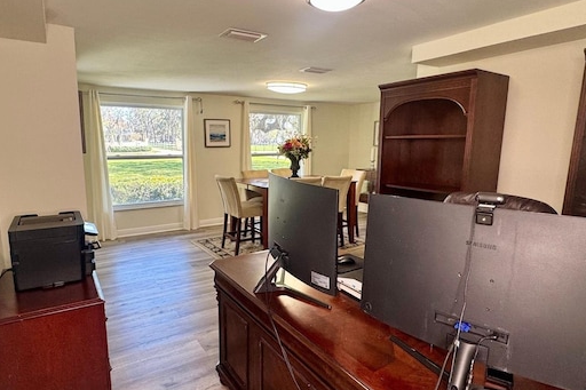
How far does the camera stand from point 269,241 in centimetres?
176

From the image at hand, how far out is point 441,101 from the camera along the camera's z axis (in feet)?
10.5

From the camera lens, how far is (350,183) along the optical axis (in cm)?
477

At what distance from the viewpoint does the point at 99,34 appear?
2508mm

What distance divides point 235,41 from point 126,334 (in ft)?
8.01

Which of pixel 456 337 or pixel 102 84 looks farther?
pixel 102 84

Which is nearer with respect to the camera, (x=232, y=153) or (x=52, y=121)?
(x=52, y=121)

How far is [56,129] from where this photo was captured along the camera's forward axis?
7.21 feet

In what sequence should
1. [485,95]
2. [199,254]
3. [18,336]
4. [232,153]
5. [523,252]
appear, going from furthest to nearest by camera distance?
[232,153] → [199,254] → [485,95] → [18,336] → [523,252]

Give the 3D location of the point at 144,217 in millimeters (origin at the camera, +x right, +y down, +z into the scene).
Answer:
(-2398, 370, 5472)

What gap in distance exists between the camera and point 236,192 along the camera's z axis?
14.4ft

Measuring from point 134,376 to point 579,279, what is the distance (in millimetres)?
2317

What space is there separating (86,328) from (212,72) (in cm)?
307

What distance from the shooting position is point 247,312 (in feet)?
5.47

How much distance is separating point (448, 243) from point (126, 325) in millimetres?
2663

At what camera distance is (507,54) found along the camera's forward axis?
2701mm

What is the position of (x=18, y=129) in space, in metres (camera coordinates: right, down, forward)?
(-1.72, -0.41, 2.09)

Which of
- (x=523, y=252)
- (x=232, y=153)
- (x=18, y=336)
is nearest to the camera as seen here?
(x=523, y=252)

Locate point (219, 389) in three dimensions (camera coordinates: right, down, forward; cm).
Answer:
(-45, 117, 205)

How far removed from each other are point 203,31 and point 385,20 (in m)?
1.26

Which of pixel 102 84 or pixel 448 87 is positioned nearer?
pixel 448 87

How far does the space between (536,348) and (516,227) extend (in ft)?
0.96

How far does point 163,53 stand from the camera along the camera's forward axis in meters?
3.06
